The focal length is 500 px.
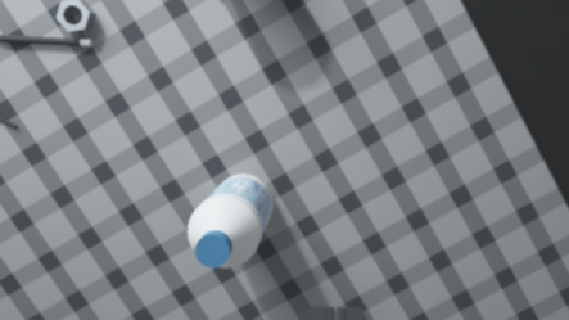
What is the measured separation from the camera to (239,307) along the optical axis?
622 millimetres

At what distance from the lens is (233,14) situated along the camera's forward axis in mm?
563

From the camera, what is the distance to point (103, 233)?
0.620 meters

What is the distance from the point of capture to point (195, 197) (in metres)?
0.603

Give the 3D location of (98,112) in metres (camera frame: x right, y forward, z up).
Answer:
(-0.212, 0.596, 0.055)

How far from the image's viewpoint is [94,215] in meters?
0.618

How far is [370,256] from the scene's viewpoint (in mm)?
597

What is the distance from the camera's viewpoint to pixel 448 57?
21.63 inches

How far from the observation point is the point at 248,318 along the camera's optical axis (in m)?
0.623

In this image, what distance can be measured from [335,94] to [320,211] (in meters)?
0.138

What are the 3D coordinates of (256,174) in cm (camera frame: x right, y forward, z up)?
(-3.2, 59.2, -1.6)
